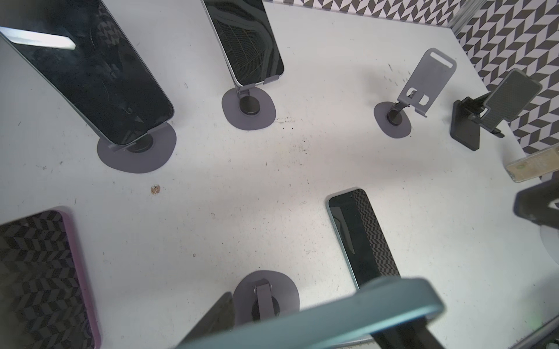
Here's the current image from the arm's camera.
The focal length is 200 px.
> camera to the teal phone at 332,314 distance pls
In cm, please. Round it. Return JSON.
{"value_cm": 6}
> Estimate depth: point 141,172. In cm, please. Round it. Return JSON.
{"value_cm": 25}
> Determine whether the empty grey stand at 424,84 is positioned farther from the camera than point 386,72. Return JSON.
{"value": false}
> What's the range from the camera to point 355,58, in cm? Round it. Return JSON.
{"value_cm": 44}
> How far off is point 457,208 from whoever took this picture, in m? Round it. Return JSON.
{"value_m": 0.37}
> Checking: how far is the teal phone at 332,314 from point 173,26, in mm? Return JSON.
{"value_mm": 477}
